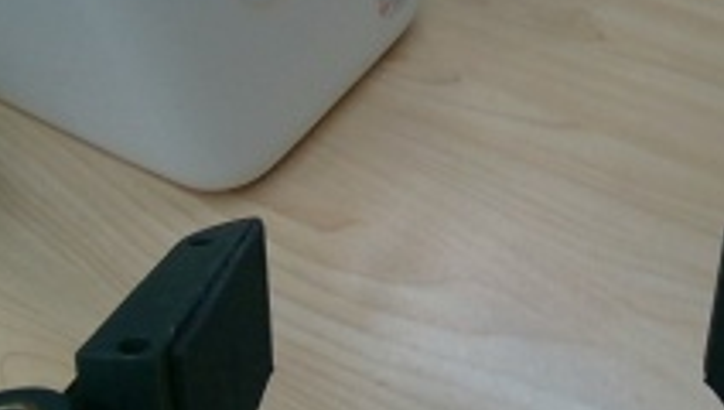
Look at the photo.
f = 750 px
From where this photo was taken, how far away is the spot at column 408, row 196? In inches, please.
12.6 in
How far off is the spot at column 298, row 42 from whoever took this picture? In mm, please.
307 mm
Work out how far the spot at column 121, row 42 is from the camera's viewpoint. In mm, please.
263 mm
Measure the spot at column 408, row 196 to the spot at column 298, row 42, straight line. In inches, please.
3.1 in
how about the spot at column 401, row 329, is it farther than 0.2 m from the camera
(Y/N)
Y
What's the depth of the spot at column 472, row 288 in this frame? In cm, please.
28.6 cm
